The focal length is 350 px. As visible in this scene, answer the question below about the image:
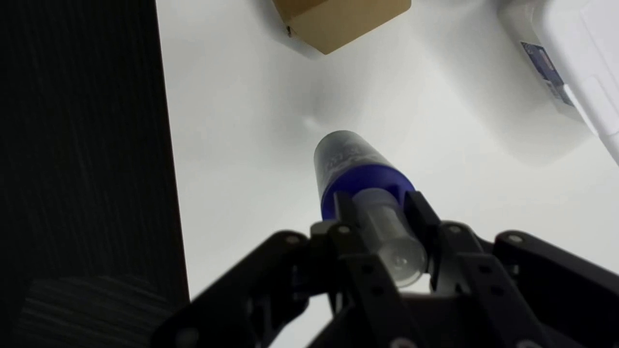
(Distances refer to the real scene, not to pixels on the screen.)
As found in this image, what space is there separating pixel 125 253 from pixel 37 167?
16.50 inches

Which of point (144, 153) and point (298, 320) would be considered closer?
point (298, 320)

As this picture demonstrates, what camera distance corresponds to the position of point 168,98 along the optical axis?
357 mm

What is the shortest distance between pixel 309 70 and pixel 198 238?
0.764 ft

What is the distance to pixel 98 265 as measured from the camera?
1.36 metres

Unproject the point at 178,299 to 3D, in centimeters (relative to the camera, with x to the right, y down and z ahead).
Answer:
(-54.8, 50.7, 144.8)

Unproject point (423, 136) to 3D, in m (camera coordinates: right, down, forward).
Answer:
(0.126, -0.044, 0.402)

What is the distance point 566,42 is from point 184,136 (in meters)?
0.34

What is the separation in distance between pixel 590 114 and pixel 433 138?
14.7cm

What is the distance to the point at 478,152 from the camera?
0.42m

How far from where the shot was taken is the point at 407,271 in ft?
0.44

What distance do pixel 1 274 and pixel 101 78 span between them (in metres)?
0.87

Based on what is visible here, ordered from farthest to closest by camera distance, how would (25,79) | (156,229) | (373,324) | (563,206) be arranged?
(156,229)
(25,79)
(563,206)
(373,324)

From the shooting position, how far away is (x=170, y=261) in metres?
1.38

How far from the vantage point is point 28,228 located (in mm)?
1273

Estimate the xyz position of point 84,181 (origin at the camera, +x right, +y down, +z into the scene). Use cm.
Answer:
(-78.9, 1.8, 123.0)

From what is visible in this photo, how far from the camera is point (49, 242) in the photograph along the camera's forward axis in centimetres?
130.2

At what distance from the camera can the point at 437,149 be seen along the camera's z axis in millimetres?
410

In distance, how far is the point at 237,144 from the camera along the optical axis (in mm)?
383

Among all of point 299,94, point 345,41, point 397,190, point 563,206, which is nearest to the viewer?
point 397,190

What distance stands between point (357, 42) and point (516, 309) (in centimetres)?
32.1

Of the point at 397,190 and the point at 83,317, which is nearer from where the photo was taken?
the point at 397,190

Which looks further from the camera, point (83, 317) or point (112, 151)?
point (83, 317)
